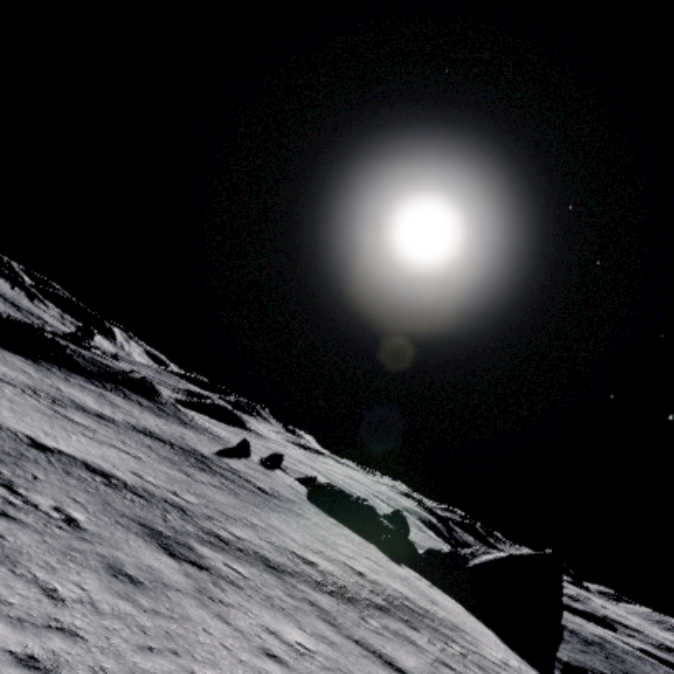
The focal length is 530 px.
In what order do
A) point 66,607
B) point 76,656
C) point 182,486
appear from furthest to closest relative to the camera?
point 182,486 → point 66,607 → point 76,656

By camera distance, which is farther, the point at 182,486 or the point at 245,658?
the point at 182,486

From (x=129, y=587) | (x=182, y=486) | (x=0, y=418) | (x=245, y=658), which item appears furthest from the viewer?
(x=182, y=486)

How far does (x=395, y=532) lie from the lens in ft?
130

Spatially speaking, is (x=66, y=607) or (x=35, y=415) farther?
(x=35, y=415)

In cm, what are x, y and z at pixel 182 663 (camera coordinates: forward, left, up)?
(816, 241, -519)

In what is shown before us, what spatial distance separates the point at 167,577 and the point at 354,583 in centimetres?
988

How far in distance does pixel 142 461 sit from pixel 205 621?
47.9ft

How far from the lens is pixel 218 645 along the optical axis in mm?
9344

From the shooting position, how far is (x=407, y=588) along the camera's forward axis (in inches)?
941

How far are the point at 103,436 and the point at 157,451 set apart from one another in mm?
3452

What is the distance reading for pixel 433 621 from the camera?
19.4m

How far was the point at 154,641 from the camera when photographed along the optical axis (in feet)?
27.7

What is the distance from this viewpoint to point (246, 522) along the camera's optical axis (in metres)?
21.0

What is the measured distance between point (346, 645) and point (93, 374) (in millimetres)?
38027

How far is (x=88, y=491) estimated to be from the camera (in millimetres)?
15182

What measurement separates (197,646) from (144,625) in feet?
3.15

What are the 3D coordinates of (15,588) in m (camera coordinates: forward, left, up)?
(8.20, 4.81, -3.87)

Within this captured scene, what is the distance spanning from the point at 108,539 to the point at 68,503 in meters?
1.94

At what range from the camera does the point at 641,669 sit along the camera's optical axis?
60686 mm

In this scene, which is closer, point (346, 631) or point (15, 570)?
point (15, 570)

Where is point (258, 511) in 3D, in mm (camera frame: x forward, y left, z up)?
(24522, 3562, -8289)

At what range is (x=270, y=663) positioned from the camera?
31.3ft
